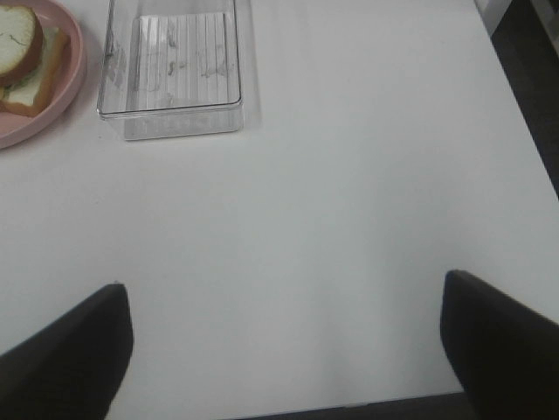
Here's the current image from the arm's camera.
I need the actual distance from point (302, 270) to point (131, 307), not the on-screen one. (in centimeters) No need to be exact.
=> 15 cm
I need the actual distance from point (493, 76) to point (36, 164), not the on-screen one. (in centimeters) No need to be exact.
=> 48 cm
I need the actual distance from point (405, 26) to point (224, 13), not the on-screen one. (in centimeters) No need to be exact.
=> 21 cm
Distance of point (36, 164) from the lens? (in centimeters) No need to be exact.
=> 43 cm
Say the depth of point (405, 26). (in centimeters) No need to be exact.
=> 51 cm
